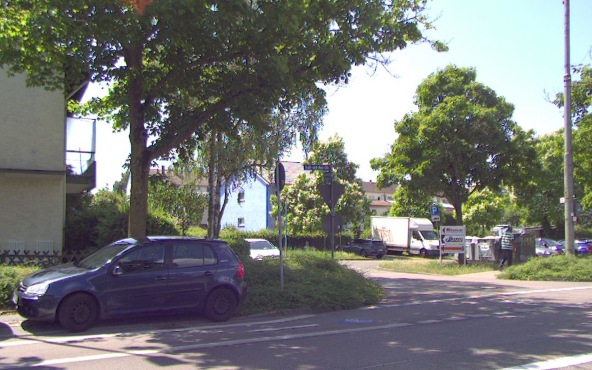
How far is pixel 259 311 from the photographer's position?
10667mm

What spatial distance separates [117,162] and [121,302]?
18.5 ft

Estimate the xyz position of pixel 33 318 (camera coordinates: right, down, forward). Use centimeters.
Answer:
(-453, 219, 907)

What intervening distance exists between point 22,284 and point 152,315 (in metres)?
2.31

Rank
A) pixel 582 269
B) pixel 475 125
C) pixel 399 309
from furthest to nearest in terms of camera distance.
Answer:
pixel 475 125, pixel 582 269, pixel 399 309

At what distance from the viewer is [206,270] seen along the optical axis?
983 centimetres

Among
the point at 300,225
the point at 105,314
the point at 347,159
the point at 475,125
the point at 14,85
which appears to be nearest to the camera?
the point at 105,314

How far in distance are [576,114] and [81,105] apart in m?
21.4

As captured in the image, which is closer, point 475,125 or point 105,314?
point 105,314

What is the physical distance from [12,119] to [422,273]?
1513 centimetres

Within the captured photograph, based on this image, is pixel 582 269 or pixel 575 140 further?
pixel 575 140

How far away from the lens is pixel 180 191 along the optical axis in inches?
969

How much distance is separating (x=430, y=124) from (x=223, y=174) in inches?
400

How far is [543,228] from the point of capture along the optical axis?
220ft

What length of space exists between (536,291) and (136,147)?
408 inches

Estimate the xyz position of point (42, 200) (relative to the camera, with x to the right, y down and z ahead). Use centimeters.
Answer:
(-816, 46, 1720)

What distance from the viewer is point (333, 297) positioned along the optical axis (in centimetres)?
1200

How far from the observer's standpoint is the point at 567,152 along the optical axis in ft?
83.2

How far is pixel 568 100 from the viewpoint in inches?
1038

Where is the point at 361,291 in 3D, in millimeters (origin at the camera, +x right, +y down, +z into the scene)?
(1529, 2403, 13060)

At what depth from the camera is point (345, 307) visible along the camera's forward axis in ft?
37.3

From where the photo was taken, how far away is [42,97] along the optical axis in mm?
17394

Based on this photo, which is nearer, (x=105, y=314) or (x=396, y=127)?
(x=105, y=314)
